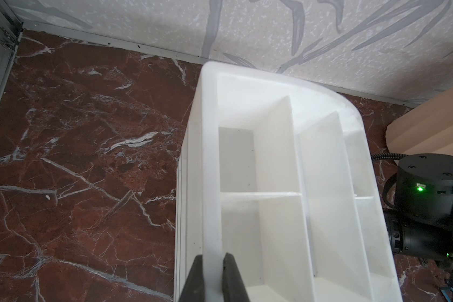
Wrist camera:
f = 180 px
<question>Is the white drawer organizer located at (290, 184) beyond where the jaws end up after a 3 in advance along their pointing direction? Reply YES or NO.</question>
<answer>NO</answer>
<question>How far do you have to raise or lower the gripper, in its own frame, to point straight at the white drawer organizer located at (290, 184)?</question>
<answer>up 0.022 m</answer>
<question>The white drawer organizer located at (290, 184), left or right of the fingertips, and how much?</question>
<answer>right 0.049 m</answer>
